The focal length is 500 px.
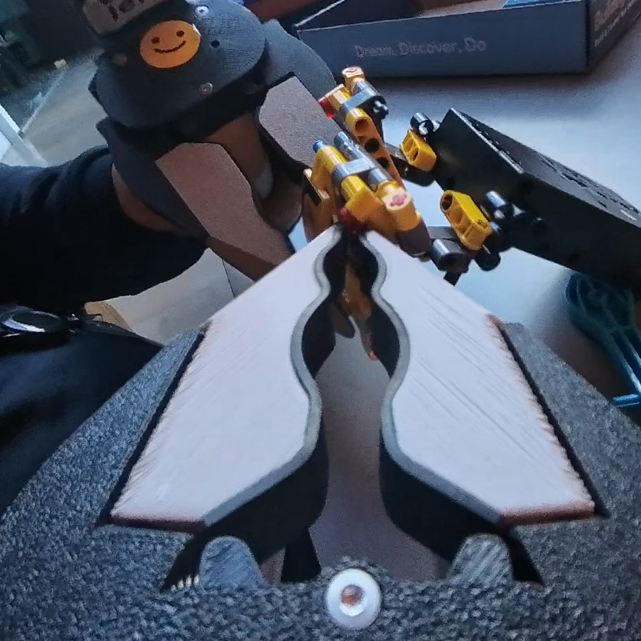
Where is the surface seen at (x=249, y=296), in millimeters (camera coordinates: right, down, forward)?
(-14, -6, 107)

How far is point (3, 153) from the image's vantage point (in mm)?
4501

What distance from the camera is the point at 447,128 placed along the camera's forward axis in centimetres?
15.9

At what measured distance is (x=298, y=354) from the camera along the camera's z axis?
9.1cm

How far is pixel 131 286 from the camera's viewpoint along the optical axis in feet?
1.163

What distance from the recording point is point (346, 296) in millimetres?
153

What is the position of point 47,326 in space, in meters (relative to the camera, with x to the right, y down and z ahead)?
(-0.147, 0.000, 0.284)

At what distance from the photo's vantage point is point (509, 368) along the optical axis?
8.6 centimetres

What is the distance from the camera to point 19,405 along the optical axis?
0.226 m

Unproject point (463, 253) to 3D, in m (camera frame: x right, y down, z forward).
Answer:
(0.044, -0.021, 0.145)

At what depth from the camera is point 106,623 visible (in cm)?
5.4

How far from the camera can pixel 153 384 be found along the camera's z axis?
0.087 m
